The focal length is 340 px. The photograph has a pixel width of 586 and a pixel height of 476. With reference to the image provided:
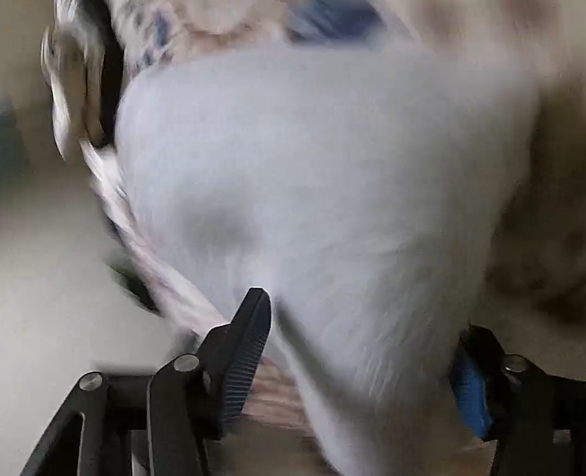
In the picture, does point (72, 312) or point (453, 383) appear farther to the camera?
point (72, 312)

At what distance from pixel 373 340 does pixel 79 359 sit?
2218 millimetres

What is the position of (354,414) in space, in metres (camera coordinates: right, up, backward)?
(0.016, -0.053, -0.092)

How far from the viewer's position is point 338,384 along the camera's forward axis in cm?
9.4

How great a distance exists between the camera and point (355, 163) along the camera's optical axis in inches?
3.78

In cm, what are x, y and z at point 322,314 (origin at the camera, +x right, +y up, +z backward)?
(0.8, -2.2, -9.9)

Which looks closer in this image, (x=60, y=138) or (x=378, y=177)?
(x=378, y=177)

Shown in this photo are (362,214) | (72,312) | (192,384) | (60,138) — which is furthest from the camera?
(72,312)

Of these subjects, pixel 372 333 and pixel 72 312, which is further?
pixel 72 312

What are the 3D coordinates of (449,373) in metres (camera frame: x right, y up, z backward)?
(0.043, -0.040, -0.087)

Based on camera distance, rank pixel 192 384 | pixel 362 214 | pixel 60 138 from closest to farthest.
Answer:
pixel 192 384
pixel 362 214
pixel 60 138

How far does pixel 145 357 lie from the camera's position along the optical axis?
189.4 cm

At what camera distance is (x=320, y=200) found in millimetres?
103

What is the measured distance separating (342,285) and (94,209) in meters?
2.458

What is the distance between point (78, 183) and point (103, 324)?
98.9 cm

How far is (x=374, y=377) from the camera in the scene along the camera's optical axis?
8.7 centimetres

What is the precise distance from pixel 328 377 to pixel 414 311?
3.3 centimetres

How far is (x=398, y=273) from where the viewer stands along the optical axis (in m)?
0.086

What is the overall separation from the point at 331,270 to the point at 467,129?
0.057 metres

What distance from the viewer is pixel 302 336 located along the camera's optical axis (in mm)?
104

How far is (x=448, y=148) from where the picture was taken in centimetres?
8.6

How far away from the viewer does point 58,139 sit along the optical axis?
1.652 ft

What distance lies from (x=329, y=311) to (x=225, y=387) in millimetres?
38
